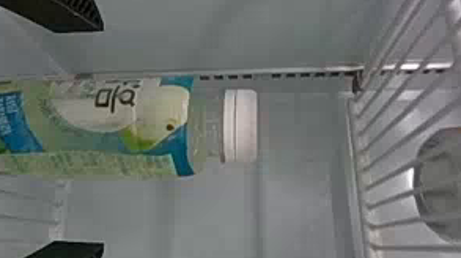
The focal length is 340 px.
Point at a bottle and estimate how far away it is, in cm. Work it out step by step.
Position in the image: (132, 128)
Opposite edges: (100, 80), (101, 174)
Apparent size = sqrt((101 - 100)^2 + (174 - 80)^2) = 94 px
Real size: about 5.0 cm
Distance = focal length * real size / apparent size = 340 * 5.0 / 94 = 18.1 cm
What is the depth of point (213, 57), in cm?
30.8
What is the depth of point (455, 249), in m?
0.168
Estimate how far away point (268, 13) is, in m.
0.251
